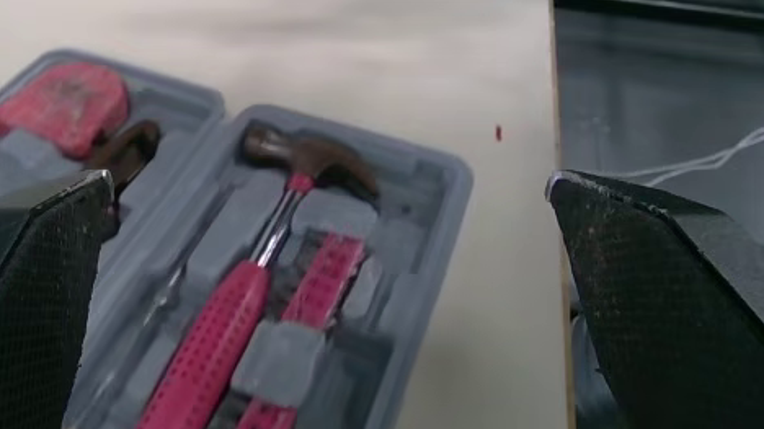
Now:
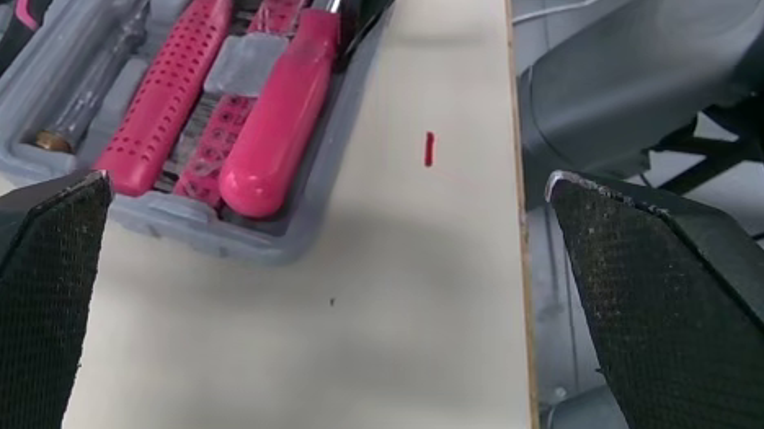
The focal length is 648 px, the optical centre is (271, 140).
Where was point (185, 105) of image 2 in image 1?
[209, 406]
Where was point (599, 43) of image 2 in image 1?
hidden
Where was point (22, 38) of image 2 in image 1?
hidden
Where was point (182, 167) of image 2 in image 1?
out of view
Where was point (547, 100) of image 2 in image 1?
hidden
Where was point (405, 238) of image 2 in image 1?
out of view
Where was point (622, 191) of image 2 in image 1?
on the gripper
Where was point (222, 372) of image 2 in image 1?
out of view
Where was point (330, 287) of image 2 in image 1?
out of view
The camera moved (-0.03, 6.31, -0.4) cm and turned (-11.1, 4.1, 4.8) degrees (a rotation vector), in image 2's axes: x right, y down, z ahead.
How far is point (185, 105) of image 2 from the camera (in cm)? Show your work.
Same point in image 1: (209, 406)
Lens distortion: small
With the camera's turn undone = (209, 406) rotated by (11.1, -4.1, -4.8) degrees = (183, 276)
Disparity in y = 276 - 105 = 171 px
Pixels from centre = 276 - 140 = 136 px
Depth = (focal length * move down - pixels from centre * move ahead) / disparity = (648 * 6.31 - 136 * (-0.4)) / 171 = (4088.88 - (-54.4)) / 171 = 4143.28 / 171 = 24.2 cm
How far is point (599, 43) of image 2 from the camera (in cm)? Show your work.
Same point in image 1: hidden, so can't triangulate
Depth ≈ 40.3 cm
